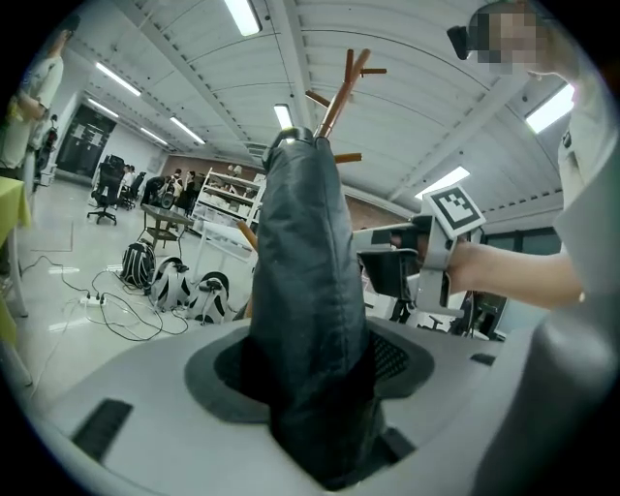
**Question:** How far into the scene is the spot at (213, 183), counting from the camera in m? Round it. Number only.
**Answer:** 3.4

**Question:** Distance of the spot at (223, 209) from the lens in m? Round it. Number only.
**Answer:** 3.2

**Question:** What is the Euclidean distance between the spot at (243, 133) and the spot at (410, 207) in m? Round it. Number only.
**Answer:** 4.5

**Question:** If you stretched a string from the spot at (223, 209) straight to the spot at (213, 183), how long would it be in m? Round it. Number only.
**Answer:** 1.0

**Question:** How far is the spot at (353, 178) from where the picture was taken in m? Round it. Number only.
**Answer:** 3.2

